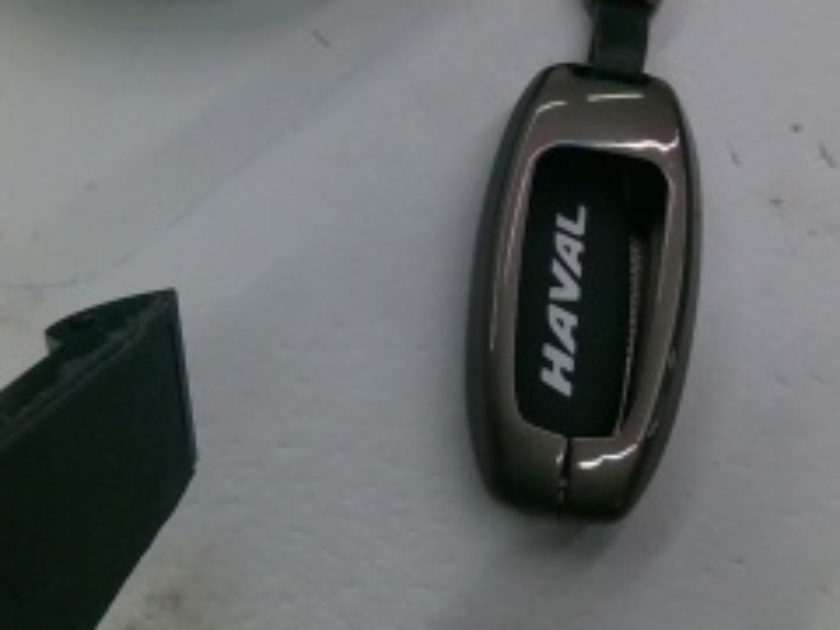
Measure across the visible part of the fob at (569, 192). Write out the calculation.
True span ≈ 4.0 cm
Endpoints: (490, 185), (699, 205)
Span in pixels = √((699 - 490)² + (205 - 185)²) = 210 px
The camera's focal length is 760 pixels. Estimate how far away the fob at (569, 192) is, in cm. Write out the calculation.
Distance from the camera = focal length · true span / span in pixels = 760 · 4.0 / 210 = 14.5 cm
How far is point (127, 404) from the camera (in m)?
0.08
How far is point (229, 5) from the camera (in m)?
0.18
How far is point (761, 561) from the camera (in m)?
0.14
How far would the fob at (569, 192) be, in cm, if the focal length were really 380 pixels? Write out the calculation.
Distance from the camera = focal length · true span / span in pixels = 380 · 4.0 / 210 = 7.2 cm
